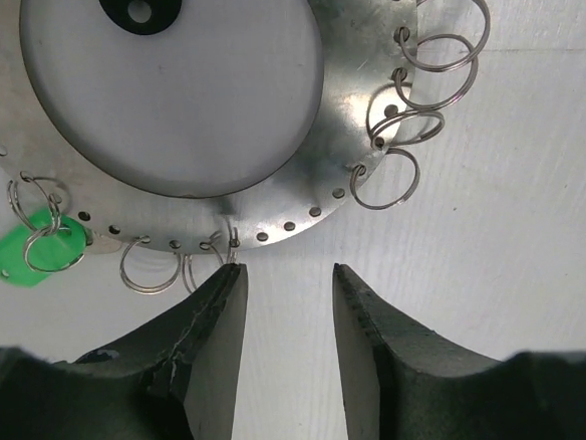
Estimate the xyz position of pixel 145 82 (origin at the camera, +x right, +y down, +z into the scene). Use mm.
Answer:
(-47, -44, 139)

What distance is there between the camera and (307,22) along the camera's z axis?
0.128 meters

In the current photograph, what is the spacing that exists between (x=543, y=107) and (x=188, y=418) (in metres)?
0.142

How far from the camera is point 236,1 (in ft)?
0.411

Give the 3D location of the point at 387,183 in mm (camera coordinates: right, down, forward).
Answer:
(35, -13, 160)

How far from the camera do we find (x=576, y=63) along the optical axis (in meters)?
0.134

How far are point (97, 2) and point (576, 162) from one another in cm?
16.6

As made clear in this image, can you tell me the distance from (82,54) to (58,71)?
0.011 metres

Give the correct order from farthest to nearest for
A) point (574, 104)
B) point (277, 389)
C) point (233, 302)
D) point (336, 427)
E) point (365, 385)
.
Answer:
point (336, 427)
point (277, 389)
point (574, 104)
point (233, 302)
point (365, 385)

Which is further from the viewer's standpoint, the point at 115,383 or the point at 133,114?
the point at 133,114

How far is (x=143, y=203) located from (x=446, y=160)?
0.113 meters

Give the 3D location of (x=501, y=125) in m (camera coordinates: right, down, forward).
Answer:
(0.070, -0.032, 0.146)

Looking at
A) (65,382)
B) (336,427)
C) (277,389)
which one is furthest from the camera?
(336,427)

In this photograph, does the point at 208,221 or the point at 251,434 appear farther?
the point at 251,434

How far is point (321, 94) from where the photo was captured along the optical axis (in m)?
0.140

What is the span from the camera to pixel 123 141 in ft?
0.497

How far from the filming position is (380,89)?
139 mm

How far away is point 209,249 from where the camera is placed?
0.586 ft

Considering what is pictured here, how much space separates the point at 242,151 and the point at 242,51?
0.112 feet

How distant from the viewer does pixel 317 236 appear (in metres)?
0.176

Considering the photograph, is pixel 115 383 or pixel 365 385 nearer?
pixel 115 383

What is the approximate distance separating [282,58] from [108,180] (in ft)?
0.255

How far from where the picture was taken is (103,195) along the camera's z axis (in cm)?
16.4
